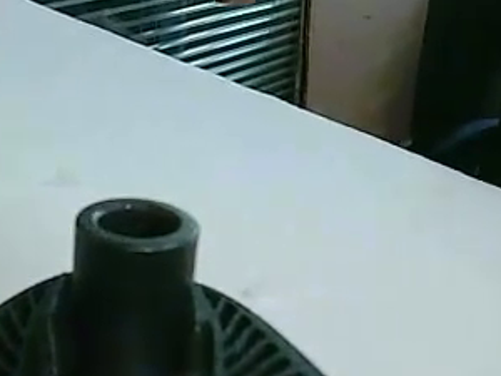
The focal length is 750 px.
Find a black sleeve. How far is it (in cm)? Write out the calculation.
Pixel: (136, 318)
Edge pixels: (60, 316), (195, 332)
Span in the image = √((195 - 60)² + (332 - 316)²) = 136 px
Actual span ≈ 2.3 cm
Distance = focal length · actual span / span in the image = 750 · 2.3 / 136 = 12.7 cm
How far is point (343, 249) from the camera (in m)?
0.404
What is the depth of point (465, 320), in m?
0.358
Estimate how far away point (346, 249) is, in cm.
40.5
